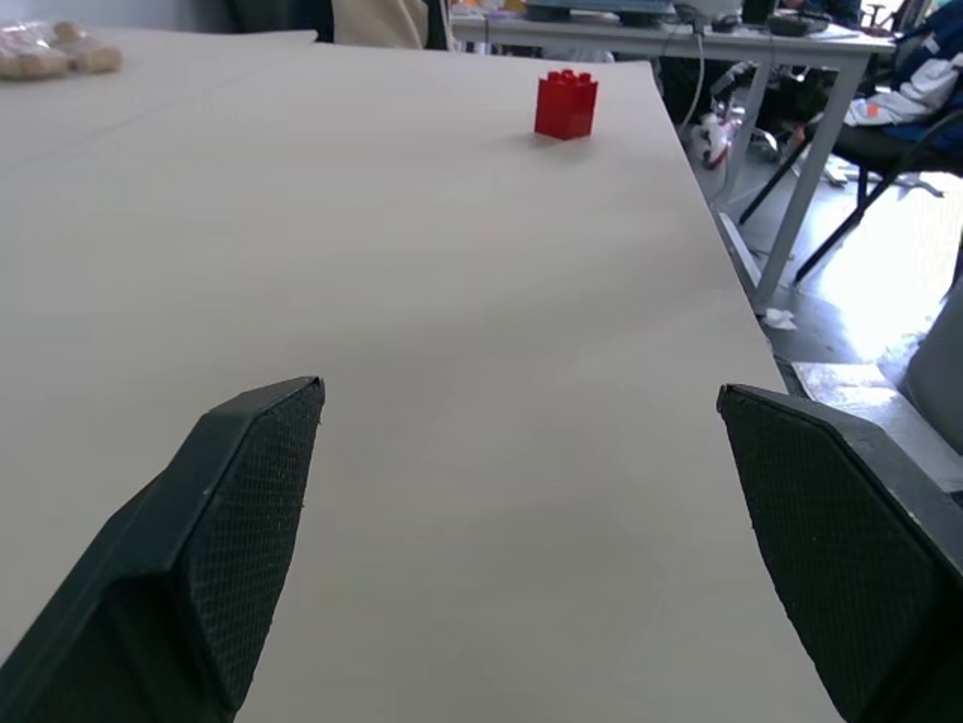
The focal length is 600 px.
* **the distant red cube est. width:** 4.5 cm
